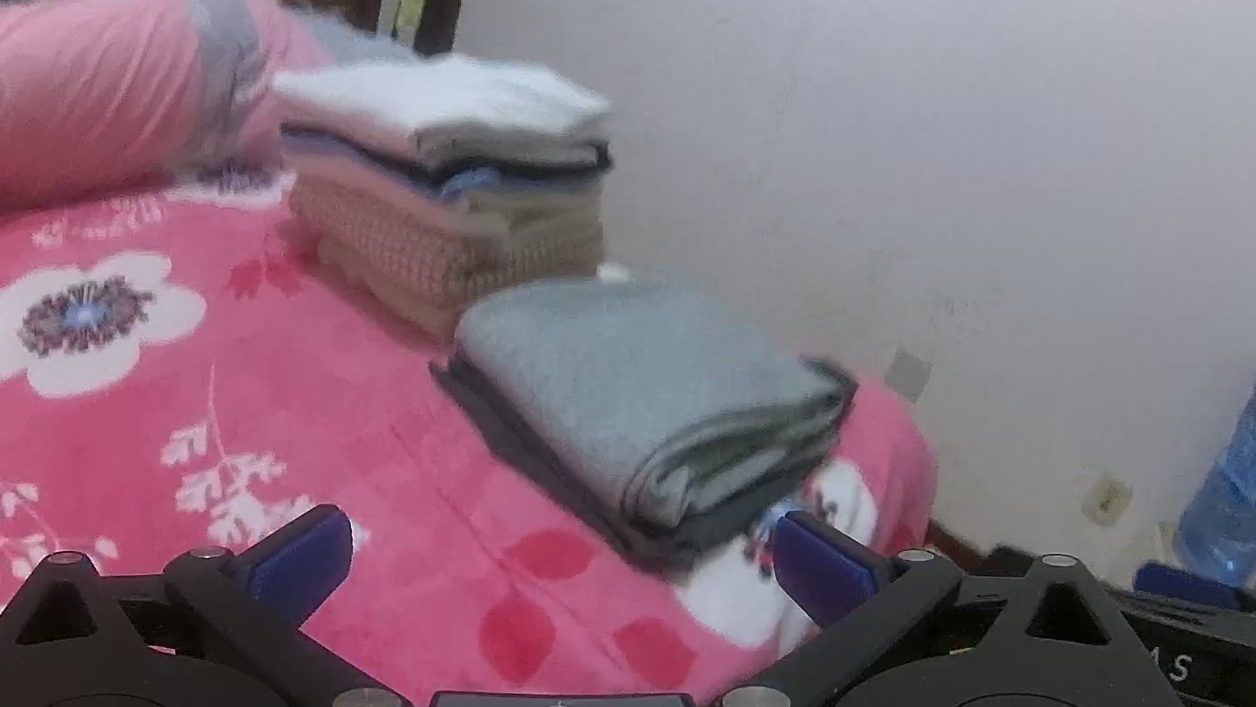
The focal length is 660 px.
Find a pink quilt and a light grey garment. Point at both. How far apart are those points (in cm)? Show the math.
Pink quilt: pixel (127, 381), depth ≈ 41.6 cm
Light grey garment: pixel (659, 397), depth ≈ 43.4 cm
Gap in the image plane ≈ 38.9 cm
Depth gap = 43.4 - 41.6 = 1.8 cm
Total distance = √(gap in the image plane² + depth gap²) = √(38.9² + 1.8²) = 38.9 cm
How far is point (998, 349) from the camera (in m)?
1.080
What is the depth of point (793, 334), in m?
1.394
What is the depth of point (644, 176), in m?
1.601
